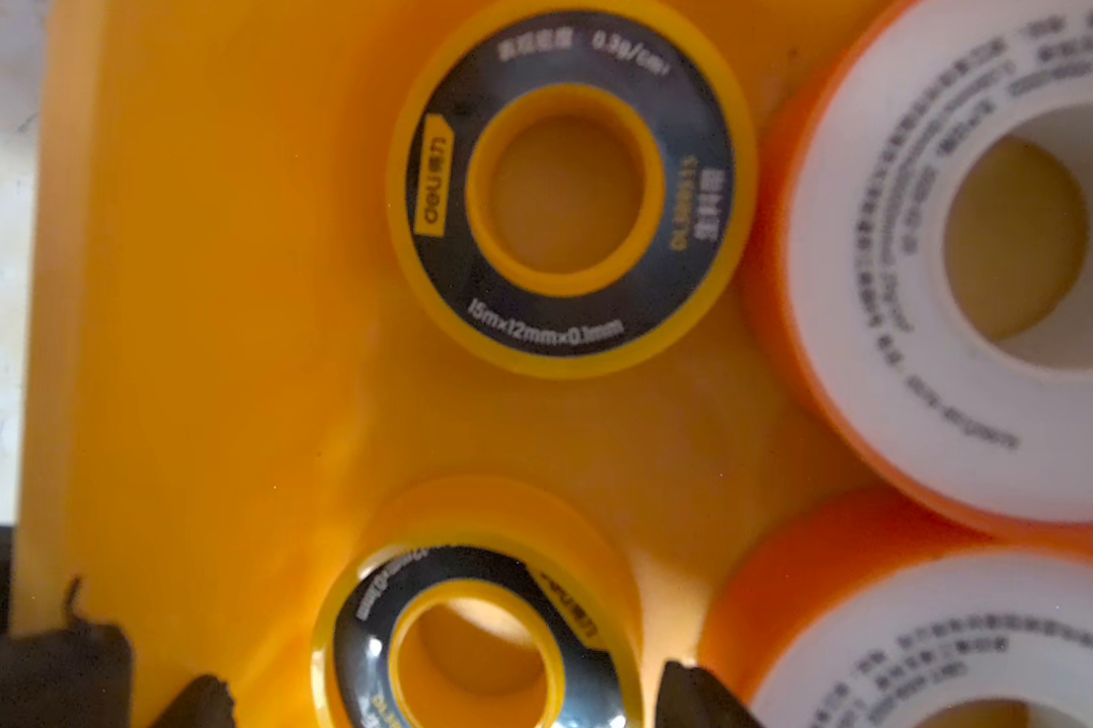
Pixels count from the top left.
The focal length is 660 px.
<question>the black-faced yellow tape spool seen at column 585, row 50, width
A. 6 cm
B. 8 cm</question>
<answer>A</answer>
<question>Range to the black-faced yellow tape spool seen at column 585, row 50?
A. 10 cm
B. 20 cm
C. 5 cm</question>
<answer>A</answer>
